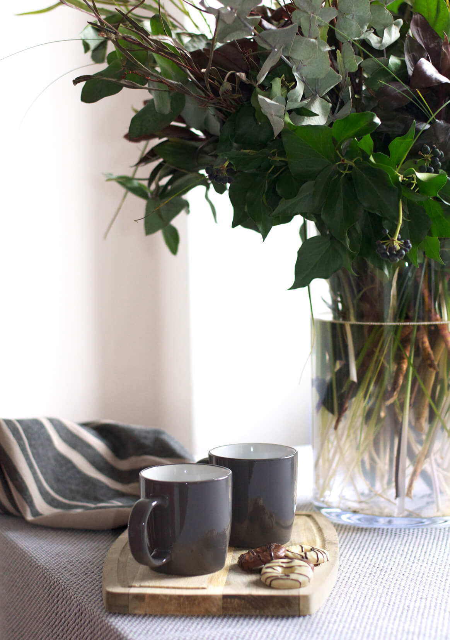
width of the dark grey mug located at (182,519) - 3.6 inches.
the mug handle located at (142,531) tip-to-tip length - 2.4 inches.
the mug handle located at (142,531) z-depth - 32.1 inches.
